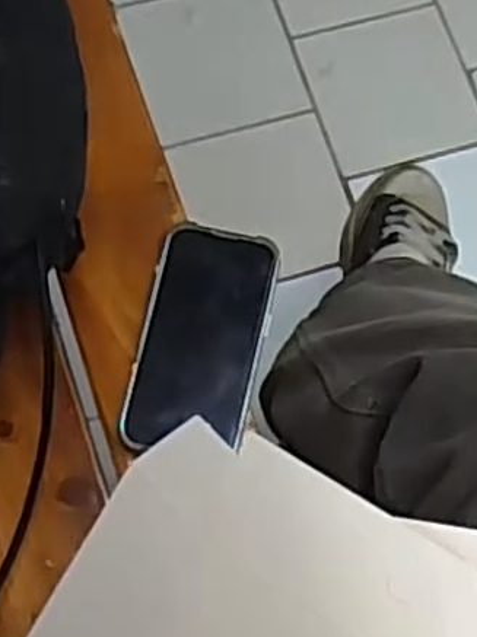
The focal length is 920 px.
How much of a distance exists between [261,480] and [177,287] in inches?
9.17

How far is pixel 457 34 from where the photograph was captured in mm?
1174

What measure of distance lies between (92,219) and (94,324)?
2.73 inches

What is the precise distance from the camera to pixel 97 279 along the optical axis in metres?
0.599

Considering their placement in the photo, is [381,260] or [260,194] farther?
[260,194]

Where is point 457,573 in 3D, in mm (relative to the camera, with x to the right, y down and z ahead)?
(84, 98, 350)

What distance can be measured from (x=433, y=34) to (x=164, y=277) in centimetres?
71.2

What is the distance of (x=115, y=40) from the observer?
639 millimetres

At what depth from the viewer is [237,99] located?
115.1 cm

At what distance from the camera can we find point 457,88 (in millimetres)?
1152

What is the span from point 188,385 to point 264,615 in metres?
0.222

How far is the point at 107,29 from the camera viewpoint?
0.634 m

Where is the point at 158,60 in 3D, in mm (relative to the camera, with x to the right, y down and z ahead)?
(-97, -308, 1145)

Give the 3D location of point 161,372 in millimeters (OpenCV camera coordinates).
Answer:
(-48, 34, 573)

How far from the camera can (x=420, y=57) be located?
45.57 inches

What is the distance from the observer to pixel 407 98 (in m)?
1.159

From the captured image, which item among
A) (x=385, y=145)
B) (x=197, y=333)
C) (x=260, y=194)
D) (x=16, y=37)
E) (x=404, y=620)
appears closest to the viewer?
(x=404, y=620)

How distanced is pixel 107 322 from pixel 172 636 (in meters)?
0.260

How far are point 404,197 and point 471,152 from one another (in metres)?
0.313

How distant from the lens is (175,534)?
37.9 cm

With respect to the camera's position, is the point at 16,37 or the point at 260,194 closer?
the point at 16,37

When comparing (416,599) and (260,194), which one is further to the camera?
(260,194)

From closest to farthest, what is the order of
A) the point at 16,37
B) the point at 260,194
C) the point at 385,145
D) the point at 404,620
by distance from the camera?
the point at 404,620
the point at 16,37
the point at 260,194
the point at 385,145
